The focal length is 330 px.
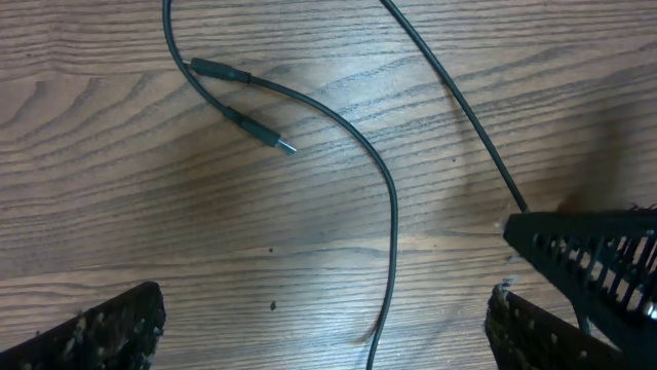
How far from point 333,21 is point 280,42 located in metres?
0.035

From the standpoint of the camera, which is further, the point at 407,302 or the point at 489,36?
the point at 407,302

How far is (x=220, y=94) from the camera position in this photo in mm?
208

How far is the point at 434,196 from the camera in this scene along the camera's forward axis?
233 millimetres

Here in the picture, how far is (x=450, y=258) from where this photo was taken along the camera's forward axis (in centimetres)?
24.3

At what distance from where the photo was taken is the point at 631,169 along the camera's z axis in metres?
0.241

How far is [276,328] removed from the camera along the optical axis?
24.3 cm

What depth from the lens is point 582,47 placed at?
0.221m

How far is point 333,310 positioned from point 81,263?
175mm

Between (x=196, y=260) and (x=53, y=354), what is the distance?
17.5 cm

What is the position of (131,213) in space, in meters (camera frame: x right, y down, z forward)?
(-0.130, 0.018, 0.217)

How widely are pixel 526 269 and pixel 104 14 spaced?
330mm

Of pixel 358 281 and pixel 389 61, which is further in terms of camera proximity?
pixel 358 281

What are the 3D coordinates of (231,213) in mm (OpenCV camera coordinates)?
(-66, 18, 223)

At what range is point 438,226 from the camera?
0.780 feet

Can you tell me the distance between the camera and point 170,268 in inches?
8.94
